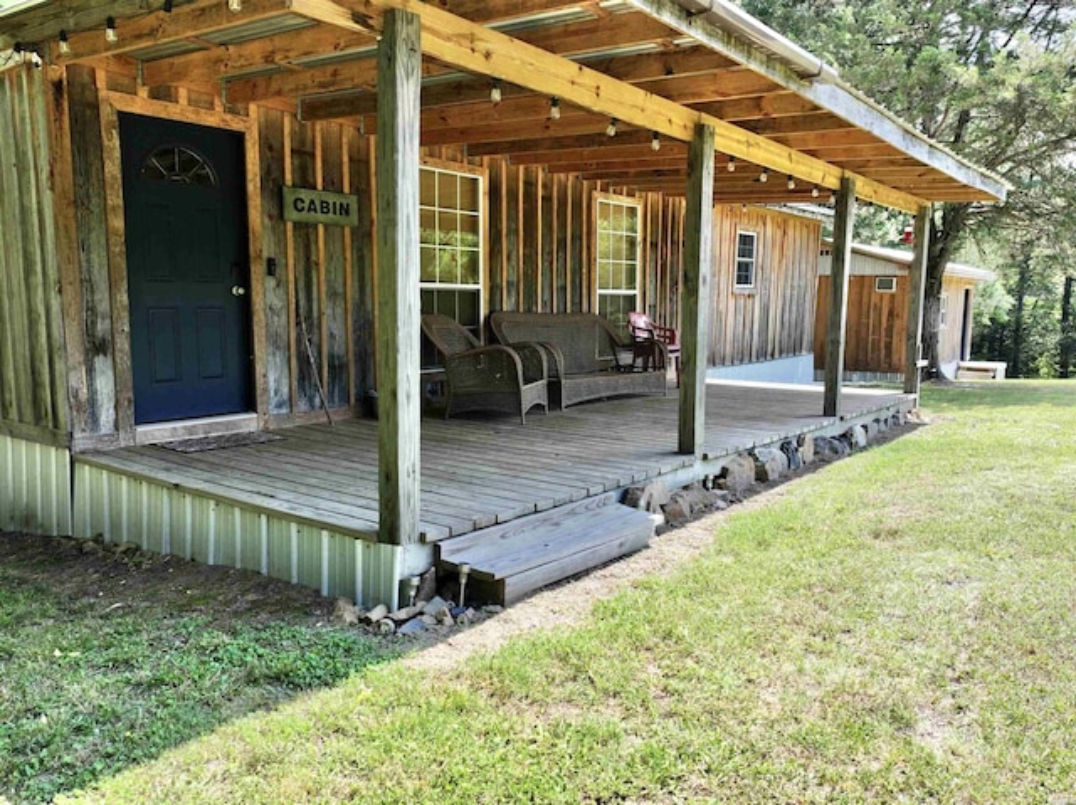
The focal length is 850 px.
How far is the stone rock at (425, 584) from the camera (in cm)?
347.1
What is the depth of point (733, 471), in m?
5.637
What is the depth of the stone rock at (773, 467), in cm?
599.2
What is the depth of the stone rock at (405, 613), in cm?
332.4
